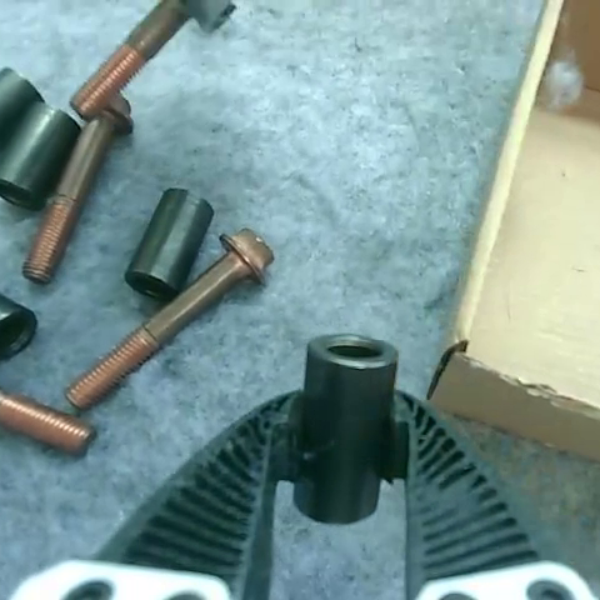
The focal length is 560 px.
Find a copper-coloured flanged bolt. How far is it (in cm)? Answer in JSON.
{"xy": [246, 261], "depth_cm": 18.0}
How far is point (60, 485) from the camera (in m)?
0.16
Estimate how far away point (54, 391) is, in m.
0.17
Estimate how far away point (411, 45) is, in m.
0.24
